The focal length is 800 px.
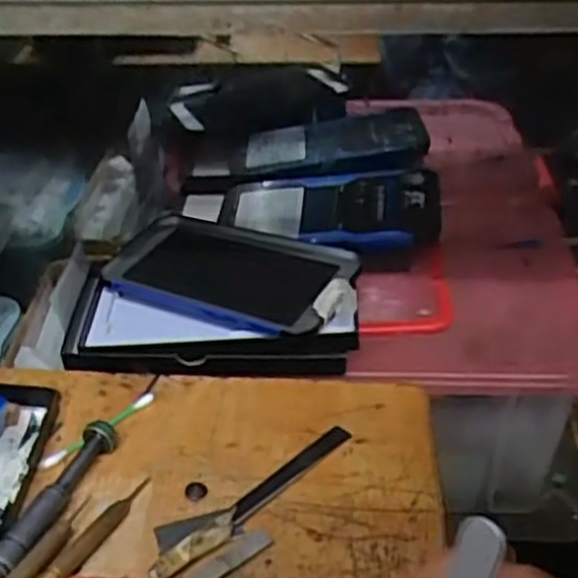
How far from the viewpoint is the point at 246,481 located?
15.07 inches

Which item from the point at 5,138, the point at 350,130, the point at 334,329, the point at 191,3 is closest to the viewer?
the point at 191,3

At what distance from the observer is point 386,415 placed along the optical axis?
420mm

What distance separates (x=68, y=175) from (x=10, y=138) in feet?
0.213

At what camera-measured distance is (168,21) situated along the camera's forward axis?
325 mm

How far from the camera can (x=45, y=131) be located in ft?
2.508

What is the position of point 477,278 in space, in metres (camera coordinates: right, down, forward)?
(0.128, -0.007, 0.555)

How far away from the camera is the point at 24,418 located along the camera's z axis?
0.410m

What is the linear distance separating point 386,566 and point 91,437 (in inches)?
6.06

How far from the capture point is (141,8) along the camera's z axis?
0.322 metres

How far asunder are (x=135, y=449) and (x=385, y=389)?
139 mm

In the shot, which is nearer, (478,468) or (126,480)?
(126,480)

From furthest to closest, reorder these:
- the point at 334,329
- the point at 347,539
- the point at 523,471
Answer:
the point at 523,471, the point at 334,329, the point at 347,539

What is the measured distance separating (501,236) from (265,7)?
0.325 metres

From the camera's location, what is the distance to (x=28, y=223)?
0.723 meters

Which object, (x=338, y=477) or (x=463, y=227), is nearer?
(x=338, y=477)

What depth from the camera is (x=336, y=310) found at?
47.6 centimetres

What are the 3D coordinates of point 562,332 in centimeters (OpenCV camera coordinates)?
(17.0, 2.7, 51.0)

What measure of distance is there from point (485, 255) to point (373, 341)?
0.122m

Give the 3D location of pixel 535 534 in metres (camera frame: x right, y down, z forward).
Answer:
(0.176, 0.176, 0.574)

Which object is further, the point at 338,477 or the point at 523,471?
the point at 523,471

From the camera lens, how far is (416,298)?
536mm

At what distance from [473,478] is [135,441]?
10.56 inches
